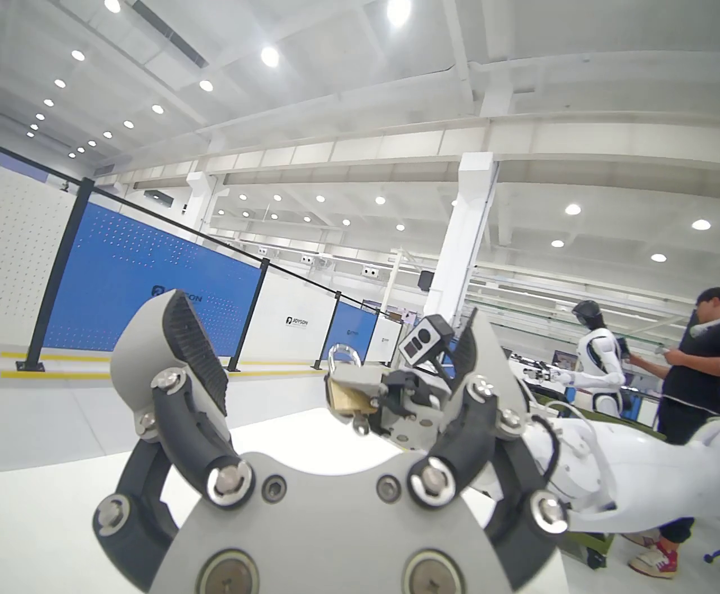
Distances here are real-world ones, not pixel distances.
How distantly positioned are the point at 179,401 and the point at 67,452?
1734 millimetres

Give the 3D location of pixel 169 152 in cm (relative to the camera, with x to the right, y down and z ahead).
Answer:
(-507.4, -436.4, 767.1)

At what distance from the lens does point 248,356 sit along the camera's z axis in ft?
9.345

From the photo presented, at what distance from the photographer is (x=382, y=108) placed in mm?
5523

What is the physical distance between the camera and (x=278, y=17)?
4.012 meters

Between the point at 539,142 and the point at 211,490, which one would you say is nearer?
the point at 211,490

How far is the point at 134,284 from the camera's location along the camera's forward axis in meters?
1.859

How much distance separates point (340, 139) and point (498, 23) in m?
3.199

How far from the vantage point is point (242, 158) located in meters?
6.700

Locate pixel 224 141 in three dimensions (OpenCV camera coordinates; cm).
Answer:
(-311.1, -426.0, 704.1)

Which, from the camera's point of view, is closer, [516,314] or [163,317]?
[163,317]

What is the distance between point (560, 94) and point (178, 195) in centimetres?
922.6

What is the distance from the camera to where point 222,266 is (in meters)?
2.373

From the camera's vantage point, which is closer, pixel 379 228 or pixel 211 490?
pixel 211 490

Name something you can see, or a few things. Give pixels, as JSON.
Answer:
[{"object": "padlock", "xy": [342, 391]}]

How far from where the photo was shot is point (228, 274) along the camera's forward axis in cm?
243.1

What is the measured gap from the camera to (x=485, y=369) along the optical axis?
11.2cm

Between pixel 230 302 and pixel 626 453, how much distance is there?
2604 mm
